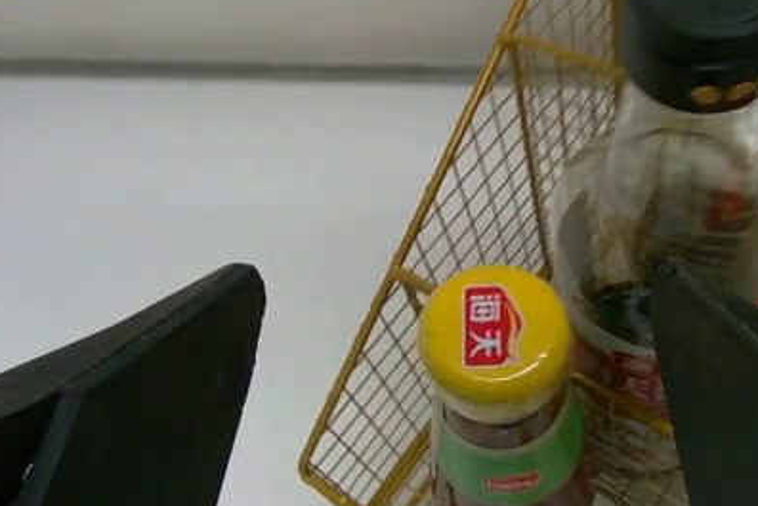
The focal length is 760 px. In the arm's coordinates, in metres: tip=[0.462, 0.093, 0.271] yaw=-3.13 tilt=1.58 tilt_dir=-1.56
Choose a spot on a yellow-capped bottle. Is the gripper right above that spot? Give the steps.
Yellow-capped bottle: pixel (508, 464)
Where the gripper would land: (469, 316)
Offset right in the image: about 0.002 m
Offset up in the image: about -0.017 m
Image right, in the arm's axes = (cos(yaw), sin(yaw)) = (cos(-3.13), sin(-3.13)) = (-1.000, -0.012)
Image up, in the arm's axes = (-sin(yaw), cos(yaw)) = (0.012, -1.000)
Move = offset right * image right + offset up * image up = 0.002 * (-1.000, -0.012) + (-0.017) * (0.012, -1.000) = (-0.002, 0.017) m
New position = tip + move = (0.462, 0.093) + (-0.002, 0.017) = (0.460, 0.110) m
Length of the move = sqrt((-0.002)^2 + 0.017^2) = 0.017 m
Lined up (within 0.02 m)? 0.017 < 0.02, so yes
